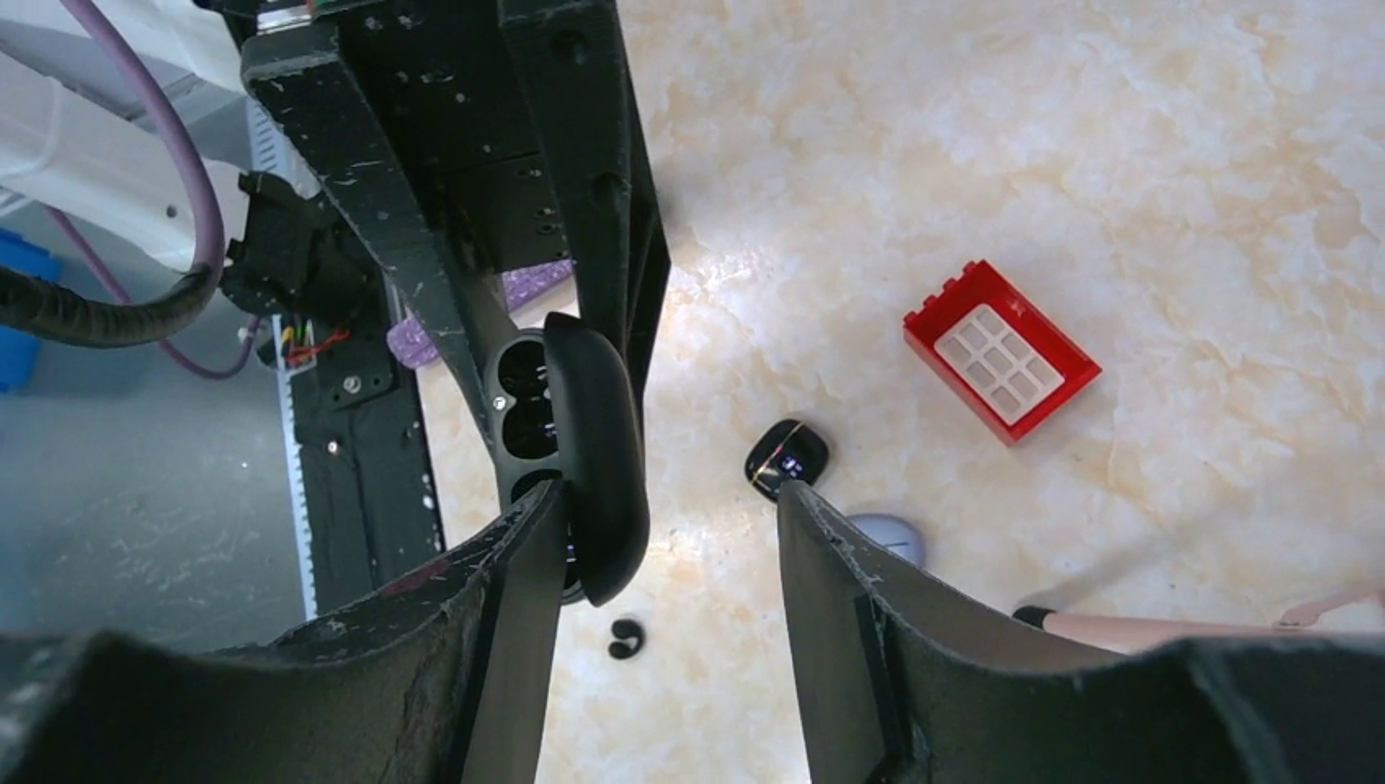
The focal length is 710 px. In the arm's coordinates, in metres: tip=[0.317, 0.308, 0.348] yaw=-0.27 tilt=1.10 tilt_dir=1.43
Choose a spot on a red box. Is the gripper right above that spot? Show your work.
Red box: at (979, 334)
Where the gripper would land: (808, 535)
Gap right in the picture ≈ 0.114 m
Gap up in the picture ≈ 0.127 m
Picture right, in the arm's axes = (cos(yaw), sin(yaw)) = (cos(-0.27), sin(-0.27)) = (0.964, -0.267)
Picture up, in the arm's axes = (-sin(yaw), cos(yaw)) = (0.267, 0.964)
Move = gap right × picture right + gap up × picture up = 0.114 × (0.964, -0.267) + 0.127 × (0.267, 0.964) = (0.144, 0.092) m
Target = tip + move = (0.317, 0.308) + (0.144, 0.092) = (0.461, 0.400) m
Distance to move = √(0.144² + 0.092²) = 0.171 m
Lined up (within 0.02 m)? 0.171 ≥ 0.02, so no
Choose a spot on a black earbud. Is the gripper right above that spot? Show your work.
Black earbud: at (627, 632)
Where the gripper would land: (808, 535)
Gap right in the picture ≈ -0.124 m
Gap up in the picture ≈ -0.065 m
Picture right, in the arm's axes = (cos(yaw), sin(yaw)) = (cos(-0.27), sin(-0.27)) = (0.964, -0.267)
Picture up, in the arm's axes = (-sin(yaw), cos(yaw)) = (0.267, 0.964)
Move = gap right × picture right + gap up × picture up = -0.124 × (0.964, -0.267) + (-0.065) × (0.267, 0.964) = (-0.137, -0.030) m
Target = tip + move = (0.317, 0.308) + (-0.137, -0.030) = (0.180, 0.278) m
Distance to move = √((-0.137)² + (-0.030)²) = 0.140 m
Lined up (within 0.02 m)? 0.140 ≥ 0.02, so no
